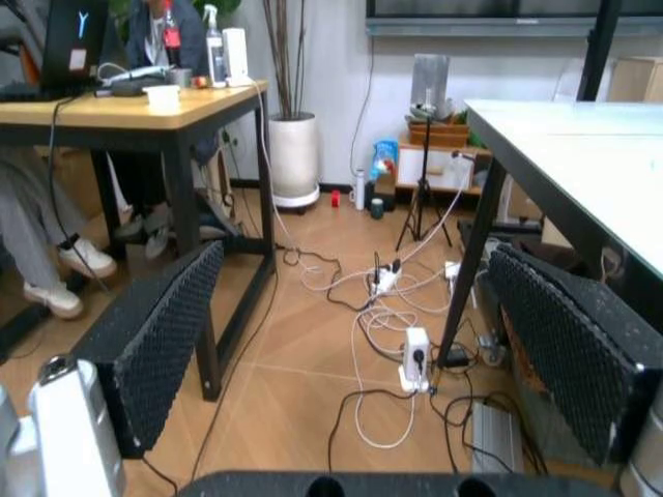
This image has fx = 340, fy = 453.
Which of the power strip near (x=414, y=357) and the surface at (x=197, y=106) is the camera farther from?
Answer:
The power strip near (x=414, y=357)
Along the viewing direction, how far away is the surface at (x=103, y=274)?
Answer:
4.9 ft
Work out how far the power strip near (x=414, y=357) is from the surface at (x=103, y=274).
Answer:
4.5 ft
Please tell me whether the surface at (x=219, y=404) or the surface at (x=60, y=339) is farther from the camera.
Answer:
The surface at (x=60, y=339)
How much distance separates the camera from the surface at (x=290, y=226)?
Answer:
7.3 ft
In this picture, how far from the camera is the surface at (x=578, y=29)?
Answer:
6.6 ft
